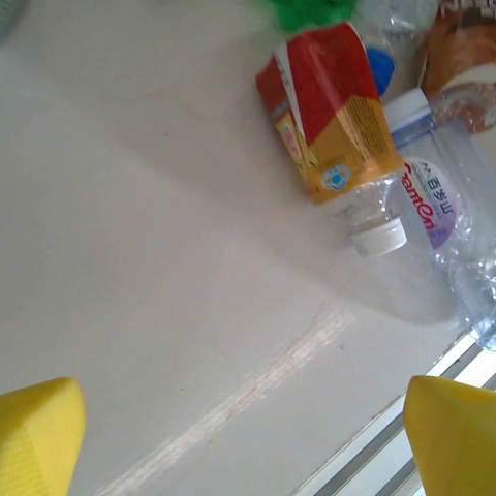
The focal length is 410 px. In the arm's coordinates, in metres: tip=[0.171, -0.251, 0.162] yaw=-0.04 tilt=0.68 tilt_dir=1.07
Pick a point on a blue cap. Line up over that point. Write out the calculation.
Blue cap: at (382, 64)
Where the gripper would land: (156, 346)
Error right in the image ≈ 0.131 m
Error up in the image ≈ 0.171 m
Image right, in the arm's axes = (cos(yaw), sin(yaw)) = (cos(-0.04), sin(-0.04)) = (0.999, -0.040)
Image up, in the arm's axes = (-sin(yaw), cos(yaw)) = (0.040, 0.999)
Move = error right × image right + error up × image up = 0.131 × (0.999, -0.040) + 0.171 × (0.040, 0.999) = (0.138, 0.166) m
Target = tip + move = (0.171, -0.251) + (0.138, 0.166) = (0.309, -0.085) m
Length of the move = √(0.138² + 0.166²) = 0.216 m
Lined up already (within 0.02 m)? 0.216 ≥ 0.02, so no
